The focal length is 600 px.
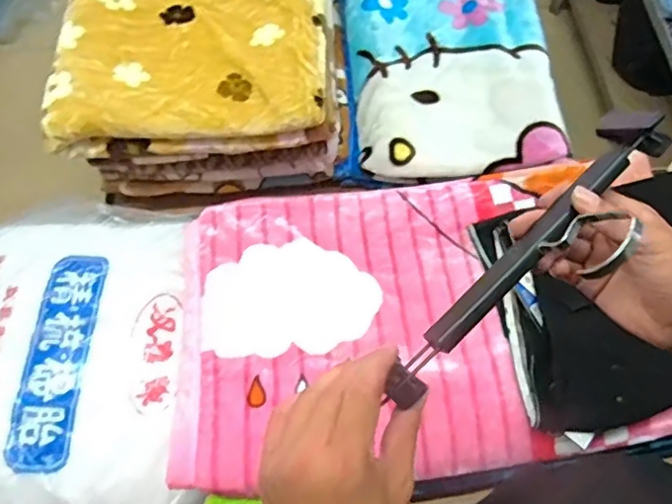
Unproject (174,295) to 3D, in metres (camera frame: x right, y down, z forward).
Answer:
(-0.291, 0.080, 1.156)

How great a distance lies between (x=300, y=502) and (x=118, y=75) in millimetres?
948

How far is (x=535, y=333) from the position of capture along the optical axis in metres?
0.948

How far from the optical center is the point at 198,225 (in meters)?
1.126

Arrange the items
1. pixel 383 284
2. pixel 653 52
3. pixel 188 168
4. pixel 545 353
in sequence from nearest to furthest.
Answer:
pixel 545 353, pixel 383 284, pixel 188 168, pixel 653 52

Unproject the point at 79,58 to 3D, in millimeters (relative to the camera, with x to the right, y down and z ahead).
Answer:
(-445, -341, 1123)

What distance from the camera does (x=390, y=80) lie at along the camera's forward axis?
1303 millimetres

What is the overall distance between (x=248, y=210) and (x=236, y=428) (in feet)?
1.257

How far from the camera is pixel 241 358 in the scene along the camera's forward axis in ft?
3.264

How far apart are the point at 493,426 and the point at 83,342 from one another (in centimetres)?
72.7

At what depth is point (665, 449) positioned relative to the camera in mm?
952

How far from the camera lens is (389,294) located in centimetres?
103.1

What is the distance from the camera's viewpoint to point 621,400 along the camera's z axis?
0.893 meters

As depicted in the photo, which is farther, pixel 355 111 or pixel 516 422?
pixel 355 111

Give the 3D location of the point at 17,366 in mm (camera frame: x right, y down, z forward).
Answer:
(-540, 196, 1122)

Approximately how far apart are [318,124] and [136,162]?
38.3 centimetres

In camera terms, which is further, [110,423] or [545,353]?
[110,423]

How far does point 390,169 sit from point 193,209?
413 mm

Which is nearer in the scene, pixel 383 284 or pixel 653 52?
pixel 383 284

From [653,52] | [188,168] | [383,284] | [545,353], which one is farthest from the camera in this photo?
[653,52]

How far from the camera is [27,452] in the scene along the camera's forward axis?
1056mm

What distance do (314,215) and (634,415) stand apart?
635 mm

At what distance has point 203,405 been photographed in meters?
0.962
